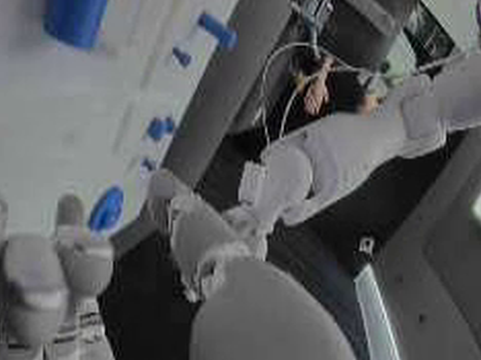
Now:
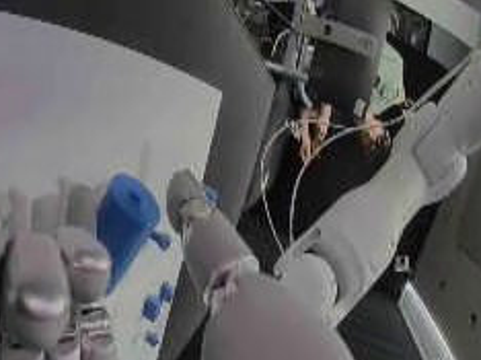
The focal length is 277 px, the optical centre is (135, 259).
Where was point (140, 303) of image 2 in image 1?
[147, 122]
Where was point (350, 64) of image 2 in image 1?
[365, 34]
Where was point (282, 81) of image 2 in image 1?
[299, 17]
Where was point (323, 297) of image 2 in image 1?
[299, 180]
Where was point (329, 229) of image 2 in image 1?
[315, 136]
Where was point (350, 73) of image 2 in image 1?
[363, 41]
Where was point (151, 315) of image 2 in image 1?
[155, 135]
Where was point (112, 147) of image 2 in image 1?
out of view
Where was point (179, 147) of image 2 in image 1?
out of view
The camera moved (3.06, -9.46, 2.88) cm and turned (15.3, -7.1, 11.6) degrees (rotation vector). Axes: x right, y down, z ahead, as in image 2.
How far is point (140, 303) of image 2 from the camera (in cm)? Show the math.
Match in image 1: (147, 122)
Lens distortion: too large to triangulate
Depth ≈ 32.0 cm
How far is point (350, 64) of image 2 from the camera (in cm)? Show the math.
Match in image 1: (365, 34)
Lens distortion: too large to triangulate
Depth ≈ 85.7 cm
